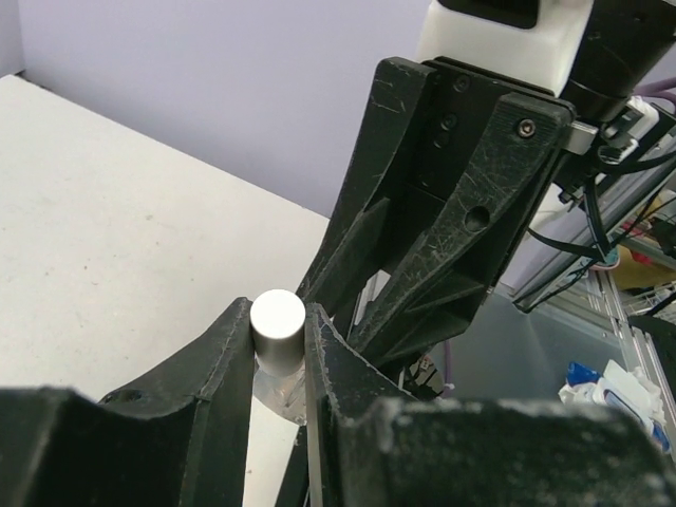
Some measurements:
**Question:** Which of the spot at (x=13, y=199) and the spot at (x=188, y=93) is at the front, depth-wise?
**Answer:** Looking at the spot at (x=13, y=199) and the spot at (x=188, y=93), the camera sits closer to the spot at (x=13, y=199).

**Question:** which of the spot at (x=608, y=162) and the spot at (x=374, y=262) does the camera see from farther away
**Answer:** Between the spot at (x=608, y=162) and the spot at (x=374, y=262), the object deeper in the scene is the spot at (x=608, y=162).

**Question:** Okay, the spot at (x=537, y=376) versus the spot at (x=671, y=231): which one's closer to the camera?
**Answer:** Comparing the spot at (x=537, y=376) with the spot at (x=671, y=231), the nearer to the camera is the spot at (x=537, y=376).

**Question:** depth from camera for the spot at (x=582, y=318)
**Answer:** Measured from the camera, the spot at (x=582, y=318) is 924 mm away.

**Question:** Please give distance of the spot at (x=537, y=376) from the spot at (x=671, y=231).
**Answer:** The spot at (x=537, y=376) and the spot at (x=671, y=231) sit about 821 mm from each other.

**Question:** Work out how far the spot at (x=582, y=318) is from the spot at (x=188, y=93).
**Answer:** In the real scene, the spot at (x=582, y=318) and the spot at (x=188, y=93) are separated by 851 mm, point to point.

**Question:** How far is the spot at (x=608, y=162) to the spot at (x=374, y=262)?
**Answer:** The straight-line distance between the spot at (x=608, y=162) and the spot at (x=374, y=262) is 156 mm.

